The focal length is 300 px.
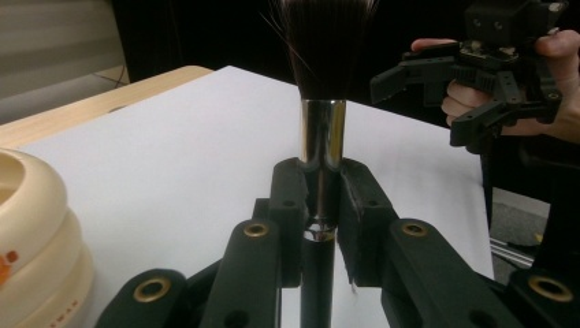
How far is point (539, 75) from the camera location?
0.224 m

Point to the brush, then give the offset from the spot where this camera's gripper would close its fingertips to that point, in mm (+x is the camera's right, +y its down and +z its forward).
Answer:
[324, 130], offset (0, -17, -26)

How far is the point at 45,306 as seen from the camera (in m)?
0.166

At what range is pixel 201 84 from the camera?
0.538m

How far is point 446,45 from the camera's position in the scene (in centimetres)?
28.3

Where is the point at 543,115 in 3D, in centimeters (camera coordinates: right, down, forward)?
(18.1, -3.5, 21.0)

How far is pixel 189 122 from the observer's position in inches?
16.62

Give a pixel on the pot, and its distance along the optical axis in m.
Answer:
(33, 233), 0.146 m

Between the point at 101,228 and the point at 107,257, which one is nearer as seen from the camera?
the point at 107,257

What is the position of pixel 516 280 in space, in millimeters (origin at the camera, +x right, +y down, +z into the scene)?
(44, 23, 58)

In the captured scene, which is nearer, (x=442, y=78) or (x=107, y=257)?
(x=107, y=257)

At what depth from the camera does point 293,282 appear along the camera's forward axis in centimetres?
7.9

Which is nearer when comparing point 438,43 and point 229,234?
point 229,234

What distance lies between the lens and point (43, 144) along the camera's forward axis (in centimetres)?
33.8

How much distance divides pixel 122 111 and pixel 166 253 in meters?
0.269

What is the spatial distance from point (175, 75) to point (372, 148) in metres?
0.428

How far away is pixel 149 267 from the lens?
231 mm

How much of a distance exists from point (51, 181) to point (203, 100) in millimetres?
339

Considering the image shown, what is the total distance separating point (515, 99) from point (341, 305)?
20.0 cm
